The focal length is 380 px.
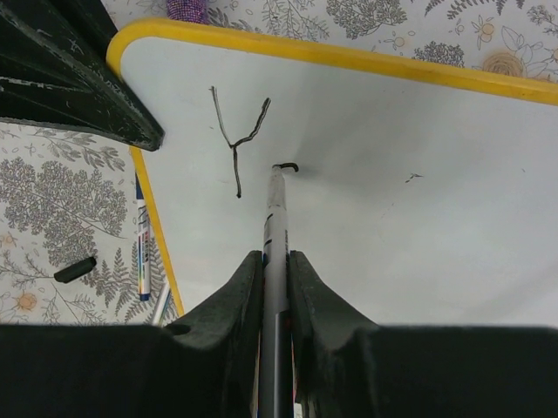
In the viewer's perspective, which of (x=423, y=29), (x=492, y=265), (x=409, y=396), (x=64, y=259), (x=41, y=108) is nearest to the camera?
(x=409, y=396)

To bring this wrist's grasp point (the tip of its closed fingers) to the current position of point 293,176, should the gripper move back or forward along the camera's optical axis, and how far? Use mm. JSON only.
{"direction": "forward", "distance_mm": 34}

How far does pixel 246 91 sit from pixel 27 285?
36.3cm

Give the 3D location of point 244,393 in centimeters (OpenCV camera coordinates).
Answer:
(-0.6, 3.4, 7.0)

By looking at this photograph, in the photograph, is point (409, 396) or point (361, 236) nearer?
point (409, 396)

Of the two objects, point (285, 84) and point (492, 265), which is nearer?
point (285, 84)

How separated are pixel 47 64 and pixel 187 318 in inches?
5.12

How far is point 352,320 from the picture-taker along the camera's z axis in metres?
0.080

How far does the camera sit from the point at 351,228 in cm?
20.2

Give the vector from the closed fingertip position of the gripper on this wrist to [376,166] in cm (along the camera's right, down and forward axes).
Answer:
(4.4, -3.9, 1.9)

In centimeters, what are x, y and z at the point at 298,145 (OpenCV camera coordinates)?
(0.9, -2.8, 16.8)

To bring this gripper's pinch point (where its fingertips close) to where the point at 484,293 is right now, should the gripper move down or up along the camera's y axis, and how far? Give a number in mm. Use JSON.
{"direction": "down", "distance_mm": 30}

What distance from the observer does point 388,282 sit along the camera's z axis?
233 mm

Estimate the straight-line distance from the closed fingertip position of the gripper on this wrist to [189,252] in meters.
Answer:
0.119

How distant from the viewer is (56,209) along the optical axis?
1.262 ft

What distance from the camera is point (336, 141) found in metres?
0.162

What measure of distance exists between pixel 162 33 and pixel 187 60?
1.3 cm

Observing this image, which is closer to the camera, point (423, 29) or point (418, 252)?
point (418, 252)

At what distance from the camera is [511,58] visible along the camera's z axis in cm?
34.8

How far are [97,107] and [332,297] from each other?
133mm

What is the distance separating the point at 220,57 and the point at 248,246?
12.2cm

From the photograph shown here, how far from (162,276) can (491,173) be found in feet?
1.010

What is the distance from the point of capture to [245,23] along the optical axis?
0.372 meters

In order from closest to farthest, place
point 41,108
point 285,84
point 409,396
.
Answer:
1. point 409,396
2. point 285,84
3. point 41,108

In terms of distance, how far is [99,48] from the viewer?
15.3 centimetres

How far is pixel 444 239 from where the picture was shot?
193 millimetres

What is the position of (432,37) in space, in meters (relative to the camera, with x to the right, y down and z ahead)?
(0.145, -0.162, 0.355)
